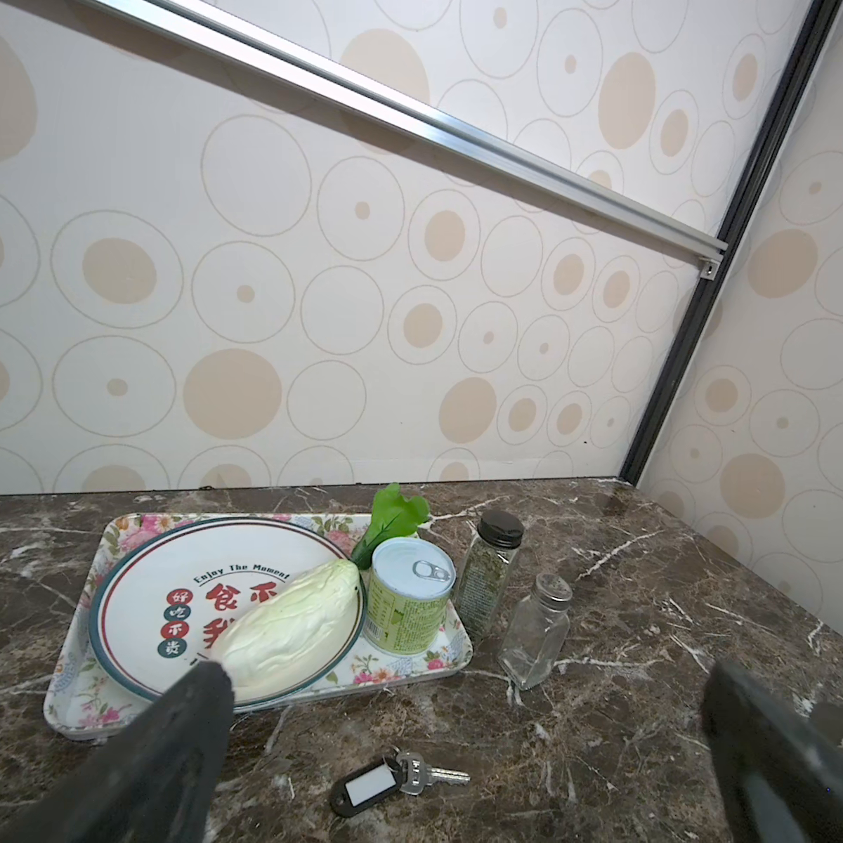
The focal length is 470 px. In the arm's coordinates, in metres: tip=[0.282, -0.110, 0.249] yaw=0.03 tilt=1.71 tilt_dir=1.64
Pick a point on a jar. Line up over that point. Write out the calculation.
Jar: pixel (541, 624)
Spot straight below the gripper: below the picture
Offset right in the picture ≈ 0.118 m
Offset up in the picture ≈ 0.250 m
Picture right, in the arm's axes = (cos(yaw), sin(yaw)) = (cos(0.03), sin(0.03)) = (1.000, 0.030)
Picture up, in the arm's axes = (-sin(yaw), cos(yaw)) = (-0.030, 1.000)
Move = offset right * picture right + offset up * picture up = 0.118 * (1.000, 0.030) + 0.250 * (-0.030, 1.000) = (0.110, 0.254) m
New position = tip + move = (0.282, -0.110) + (0.110, 0.254) = (0.392, 0.144) m
Distance to move = sqrt(0.110^2 + 0.254^2) = 0.277 m
Lined up already (within 0.02 m)? 0.277 >= 0.02, so no
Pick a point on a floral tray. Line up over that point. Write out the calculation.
Floral tray: pixel (91, 707)
Spot straight below the gripper: below the picture
Offset right in the picture ≈ -0.176 m
Offset up in the picture ≈ 0.154 m
Picture right, in the arm's axes = (cos(yaw), sin(yaw)) = (cos(0.03), sin(0.03)) = (1.000, 0.030)
Picture up, in the arm's axes = (-sin(yaw), cos(yaw)) = (-0.030, 1.000)
Move = offset right * picture right + offset up * picture up = -0.176 * (1.000, 0.030) + 0.154 * (-0.030, 1.000) = (-0.181, 0.149) m
New position = tip + move = (0.282, -0.110) + (-0.181, 0.149) = (0.101, 0.039) m
Distance to move = sqrt((-0.181)^2 + 0.149^2) = 0.234 m
Lined up already (within 0.02 m)? 0.234 >= 0.02, so no
